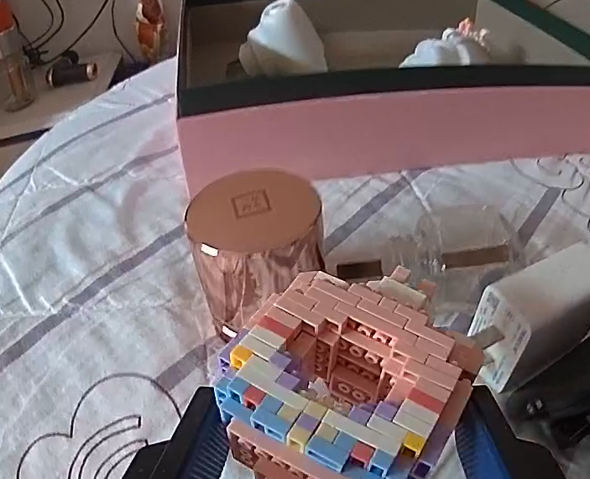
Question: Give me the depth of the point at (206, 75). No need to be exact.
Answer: 37 centimeters

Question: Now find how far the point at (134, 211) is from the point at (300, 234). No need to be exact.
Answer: 12 centimeters

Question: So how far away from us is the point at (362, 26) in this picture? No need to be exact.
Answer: 45 centimeters

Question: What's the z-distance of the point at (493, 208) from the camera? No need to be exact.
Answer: 24 centimeters

